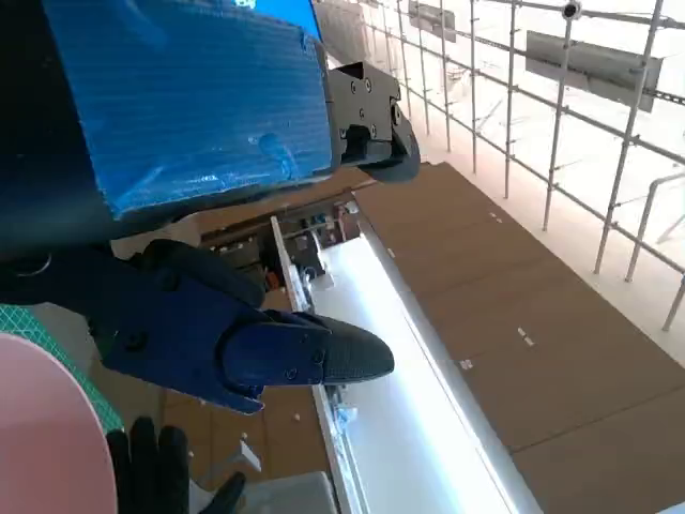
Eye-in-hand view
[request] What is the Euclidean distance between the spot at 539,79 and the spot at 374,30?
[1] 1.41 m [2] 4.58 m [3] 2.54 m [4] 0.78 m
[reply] 3
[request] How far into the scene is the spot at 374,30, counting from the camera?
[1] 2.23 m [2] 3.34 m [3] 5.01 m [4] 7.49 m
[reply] 3
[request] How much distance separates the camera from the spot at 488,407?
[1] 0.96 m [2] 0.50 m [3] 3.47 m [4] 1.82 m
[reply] 4
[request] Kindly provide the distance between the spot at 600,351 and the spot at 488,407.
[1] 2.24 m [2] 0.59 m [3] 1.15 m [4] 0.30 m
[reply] 2
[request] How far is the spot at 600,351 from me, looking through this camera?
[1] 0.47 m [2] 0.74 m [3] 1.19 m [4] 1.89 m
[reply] 4
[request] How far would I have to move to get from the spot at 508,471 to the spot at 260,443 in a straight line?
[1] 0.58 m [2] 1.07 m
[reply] 2
